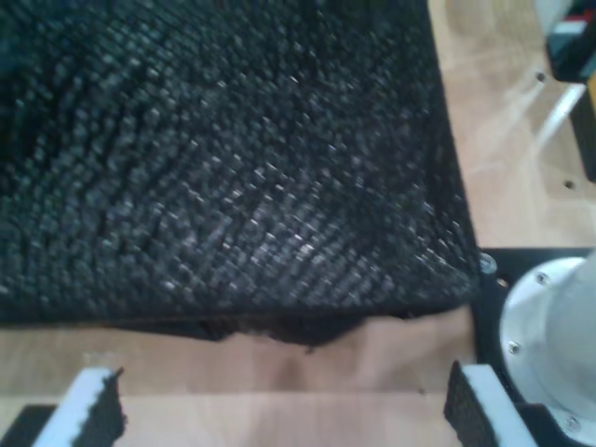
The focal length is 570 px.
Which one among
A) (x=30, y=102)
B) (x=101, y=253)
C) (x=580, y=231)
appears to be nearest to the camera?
(x=101, y=253)

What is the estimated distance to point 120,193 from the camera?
0.32m

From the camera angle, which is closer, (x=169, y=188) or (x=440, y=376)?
(x=169, y=188)

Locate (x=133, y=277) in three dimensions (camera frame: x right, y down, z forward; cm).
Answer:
(-8.8, 2.6, 30.3)

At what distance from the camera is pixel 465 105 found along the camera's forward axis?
461 millimetres

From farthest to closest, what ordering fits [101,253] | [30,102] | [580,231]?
[580,231] > [30,102] > [101,253]

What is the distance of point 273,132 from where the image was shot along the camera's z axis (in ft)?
1.12

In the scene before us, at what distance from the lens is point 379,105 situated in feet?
1.17

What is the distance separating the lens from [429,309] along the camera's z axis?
303 mm

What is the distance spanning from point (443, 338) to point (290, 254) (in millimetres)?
147

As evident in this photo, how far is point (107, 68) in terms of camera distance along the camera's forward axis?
0.36m

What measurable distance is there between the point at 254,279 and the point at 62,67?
0.19 meters

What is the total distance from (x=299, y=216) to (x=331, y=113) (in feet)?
0.25

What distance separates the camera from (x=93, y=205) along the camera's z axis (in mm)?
317

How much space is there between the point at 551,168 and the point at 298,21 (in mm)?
223

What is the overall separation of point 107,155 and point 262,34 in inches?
5.12

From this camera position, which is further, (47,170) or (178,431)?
(178,431)

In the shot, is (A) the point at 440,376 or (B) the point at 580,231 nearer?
(A) the point at 440,376

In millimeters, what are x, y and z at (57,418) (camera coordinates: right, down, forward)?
(-49, 38, 115)

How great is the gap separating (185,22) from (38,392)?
26.1cm

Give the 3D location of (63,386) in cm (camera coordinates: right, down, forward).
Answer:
(-15.4, 10.3, 37.5)

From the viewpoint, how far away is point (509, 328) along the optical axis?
377mm

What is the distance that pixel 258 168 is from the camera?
32.9 centimetres
